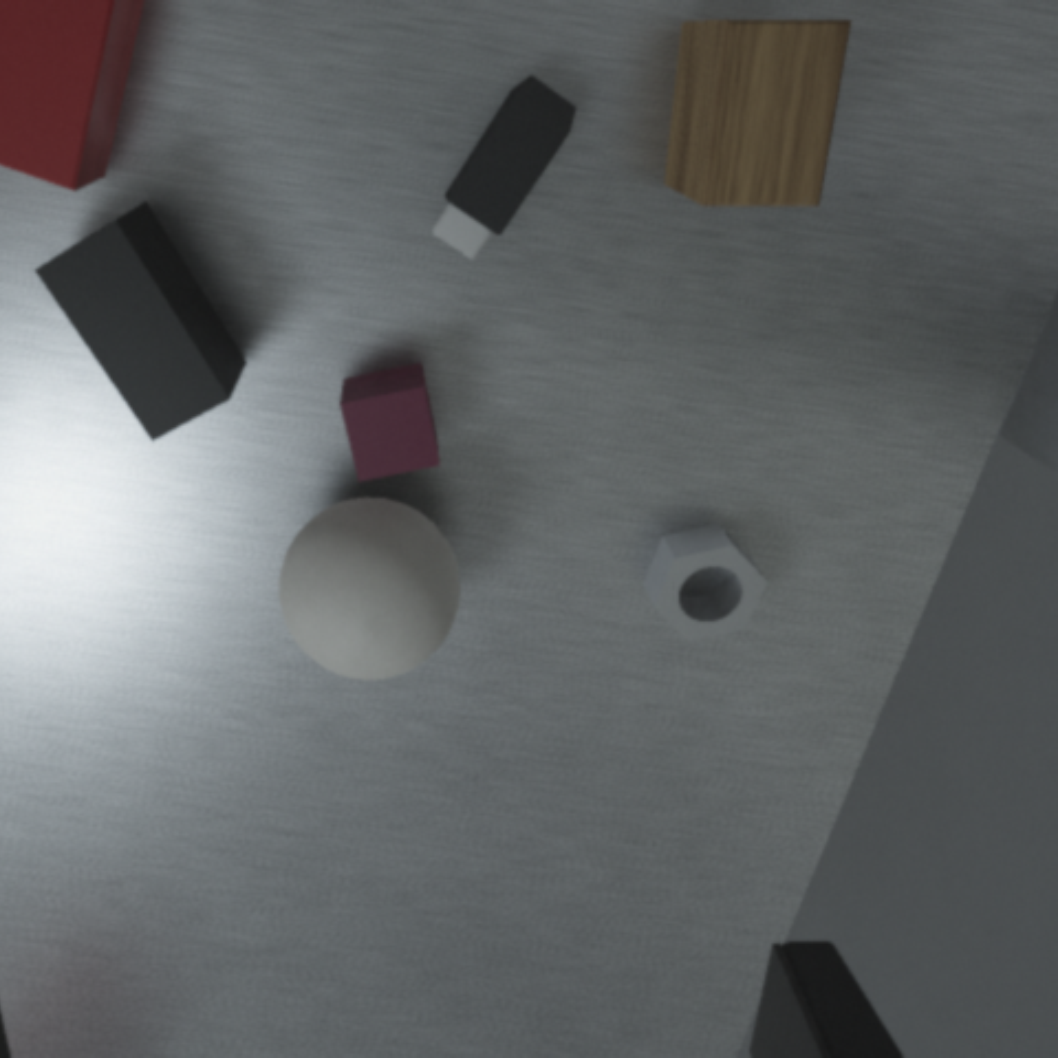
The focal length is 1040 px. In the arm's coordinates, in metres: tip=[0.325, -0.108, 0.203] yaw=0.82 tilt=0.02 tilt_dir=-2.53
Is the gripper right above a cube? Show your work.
Cube: pixel (389, 422)
Going straight down, the gripper lands at: (390, 394)
Error right in the picture: about 0.000 m
Error up in the picture: about -0.008 m
Picture right, in the arm's axes = (cos(yaw), sin(yaw)) = (cos(0.82), sin(0.82)) = (0.682, 0.731)
Picture up, in the arm's axes = (-sin(yaw), cos(yaw)) = (-0.731, 0.682)
Move = error right * picture right + error up * picture up = 0.000 * (0.682, 0.731) + (-0.008) * (-0.731, 0.682) = (0.006, -0.005) m
Goal = tip + move = (0.325, -0.108) + (0.006, -0.005) = (0.331, -0.113) m
Distance to move = sqrt(0.006^2 + (-0.005)^2) = 0.008 m
Lined up (within 0.02 m)? 0.008 < 0.02, so yes
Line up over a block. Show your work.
Block: pixel (146, 320)
Going straight down, the gripper lands at: (390, 394)
Error right in the picture: about -0.066 m
Error up in the picture: about 0.024 m
Picture right, in the arm's axes = (cos(yaw), sin(yaw)) = (cos(0.82), sin(0.82)) = (0.682, 0.731)
Picture up, in the arm's axes = (-sin(yaw), cos(yaw)) = (-0.731, 0.682)
Move = error right * picture right + error up * picture up = -0.066 * (0.682, 0.731) + 0.024 * (-0.731, 0.682) = (-0.063, -0.032) m
Goal = tip + move = (0.325, -0.108) + (-0.063, -0.032) = (0.262, -0.140) m
Distance to move = sqrt((-0.063)^2 + (-0.032)^2) = 0.071 m
Lined up to begin with (within 0.02 m)? 0.071 >= 0.02, so no
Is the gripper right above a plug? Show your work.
Plug: pixel (505, 166)
Going straight down, the gripper lands at: (390, 394)
Error right in the picture: about 0.032 m
Error up in the picture: about 0.061 m
Picture right, in the arm's axes = (cos(yaw), sin(yaw)) = (cos(0.82), sin(0.82)) = (0.682, 0.731)
Picture up, in the arm's axes = (-sin(yaw), cos(yaw)) = (-0.731, 0.682)
Move = error right * picture right + error up * picture up = 0.032 * (0.682, 0.731) + 0.061 * (-0.731, 0.682) = (-0.023, 0.065) m
Goal = tip + move = (0.325, -0.108) + (-0.023, 0.065) = (0.302, -0.043) m
Distance to move = sqrt((-0.023)^2 + 0.065^2) = 0.069 m
Lined up (within 0.02 m)? 0.069 >= 0.02, so no
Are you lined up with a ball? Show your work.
Ball: pixel (369, 589)
Going straight down, the gripper lands at: (390, 394)
Error right in the picture: about -0.006 m
Error up in the picture: about -0.049 m
Picture right, in the arm's axes = (cos(yaw), sin(yaw)) = (cos(0.82), sin(0.82)) = (0.682, 0.731)
Picture up, in the arm's axes = (-sin(yaw), cos(yaw)) = (-0.731, 0.682)
Move = error right * picture right + error up * picture up = -0.006 * (0.682, 0.731) + (-0.049) * (-0.731, 0.682) = (0.032, -0.038) m
Goal = tip + move = (0.325, -0.108) + (0.032, -0.038) = (0.357, -0.146) m
Distance to move = sqrt(0.032^2 + (-0.038)^2) = 0.050 m
Lined up (within 0.02 m)? 0.050 >= 0.02, so no
